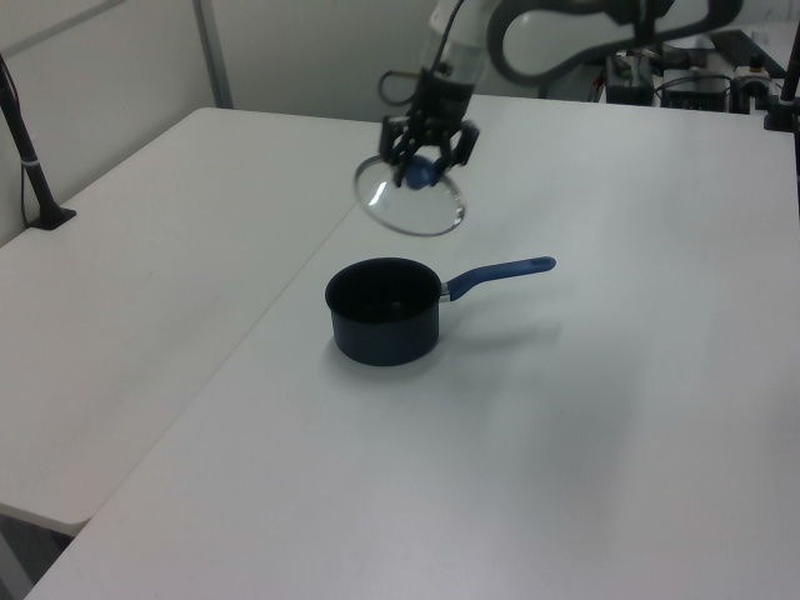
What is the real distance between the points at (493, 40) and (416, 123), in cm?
19.7
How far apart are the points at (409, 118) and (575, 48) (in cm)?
26.6
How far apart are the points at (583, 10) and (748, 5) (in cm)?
16.8
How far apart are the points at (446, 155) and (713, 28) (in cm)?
38.3
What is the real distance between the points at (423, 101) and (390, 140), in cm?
6.7
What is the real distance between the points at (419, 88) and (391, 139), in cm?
7.5
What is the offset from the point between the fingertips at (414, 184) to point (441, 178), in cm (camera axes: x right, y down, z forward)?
3.9, -0.9, 0.1
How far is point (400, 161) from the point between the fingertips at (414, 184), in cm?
6.0
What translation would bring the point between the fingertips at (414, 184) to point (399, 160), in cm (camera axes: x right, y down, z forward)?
-2.1, -2.4, -5.2
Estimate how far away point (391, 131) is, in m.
0.999
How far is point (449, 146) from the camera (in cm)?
104.3
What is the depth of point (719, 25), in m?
0.786
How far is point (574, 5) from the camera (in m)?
0.793
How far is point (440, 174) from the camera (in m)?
1.080
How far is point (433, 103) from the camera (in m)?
0.972
